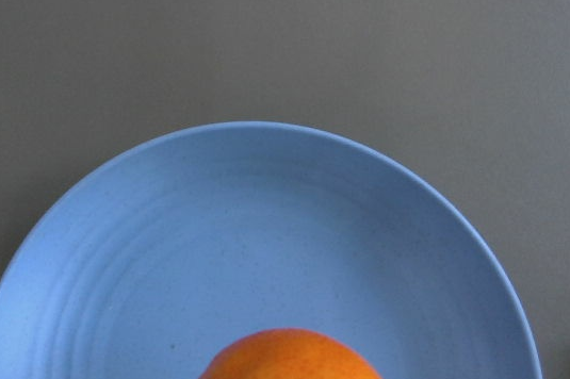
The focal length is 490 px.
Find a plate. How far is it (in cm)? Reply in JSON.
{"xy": [222, 232], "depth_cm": 22.5}
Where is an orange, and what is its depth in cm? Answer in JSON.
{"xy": [272, 362], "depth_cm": 14.9}
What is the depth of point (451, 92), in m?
0.232
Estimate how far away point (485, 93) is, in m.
0.231
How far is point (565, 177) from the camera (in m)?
0.224
